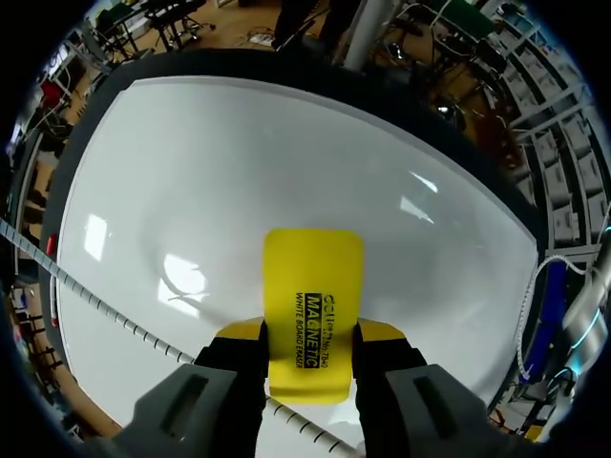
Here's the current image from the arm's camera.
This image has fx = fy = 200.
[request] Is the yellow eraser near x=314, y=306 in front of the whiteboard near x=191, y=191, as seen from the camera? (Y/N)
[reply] Y
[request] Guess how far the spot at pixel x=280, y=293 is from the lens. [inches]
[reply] 3.5
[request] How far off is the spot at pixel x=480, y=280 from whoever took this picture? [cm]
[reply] 18.7
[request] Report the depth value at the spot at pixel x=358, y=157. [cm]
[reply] 18.0
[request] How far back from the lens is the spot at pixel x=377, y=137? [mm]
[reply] 185
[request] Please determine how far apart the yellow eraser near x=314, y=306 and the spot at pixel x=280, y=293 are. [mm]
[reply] 17
